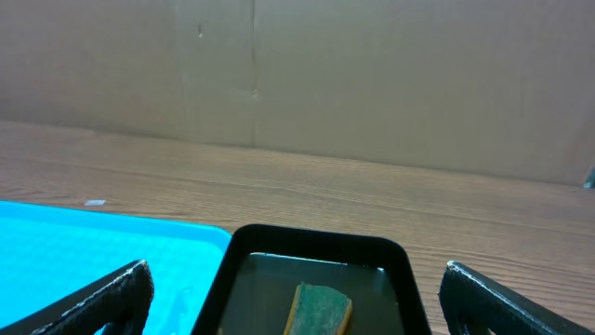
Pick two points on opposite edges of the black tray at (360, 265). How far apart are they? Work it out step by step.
True size ≈ 19.1 cm
Opposite edges: (215, 279), (414, 279)
Apparent size = 414 - 215 = 199 px
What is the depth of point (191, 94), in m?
0.62
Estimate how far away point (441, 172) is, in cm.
60.1
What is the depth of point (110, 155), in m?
0.58
